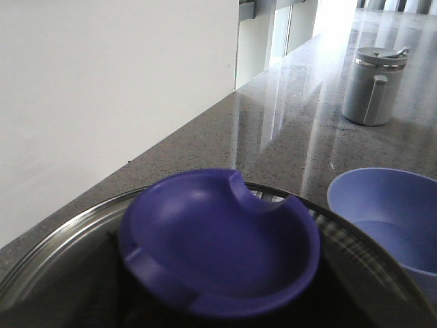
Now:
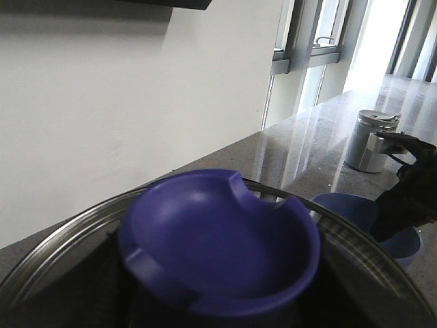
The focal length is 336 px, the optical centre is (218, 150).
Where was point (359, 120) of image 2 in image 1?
[358, 61]
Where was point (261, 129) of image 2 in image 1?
[235, 88]
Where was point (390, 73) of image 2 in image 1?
[361, 7]
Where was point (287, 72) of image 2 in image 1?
[253, 16]
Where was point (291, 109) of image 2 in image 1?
[262, 60]
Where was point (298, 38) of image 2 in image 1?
out of view
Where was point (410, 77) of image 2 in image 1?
[381, 9]
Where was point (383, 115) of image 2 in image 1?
[386, 52]
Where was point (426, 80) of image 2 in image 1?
[398, 10]
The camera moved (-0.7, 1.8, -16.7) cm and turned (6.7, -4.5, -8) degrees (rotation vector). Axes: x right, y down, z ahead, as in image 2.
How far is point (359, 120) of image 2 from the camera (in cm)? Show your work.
Same point in image 1: (358, 61)
Lens distortion: small
Corrected for the turn = (358, 61) rotated by (-6.7, 4.5, 8) degrees = (395, 122)
Disparity in x = 395 - 359 = 36 px
Pixels from centre = 395 - 218 = 177 px
Depth = (focal length × move right - pixels from centre × move ahead) / disparity = (336 × (-0.7) - 177 × (-16.7)) / 36 = (-235.2 - (-2955.9)) / 36 = 2720.7 / 36 = 75.6 cm
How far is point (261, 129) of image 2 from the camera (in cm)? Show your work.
Same point in image 1: (235, 88)
Lens distortion: small
Corrected for the turn = (235, 88) rotated by (-6.7, 4.5, 8) degrees = (267, 132)
Disparity in x = 267 - 261 = 6 px, too small to triangulate
Depth by eye ≈ 94.8 cm
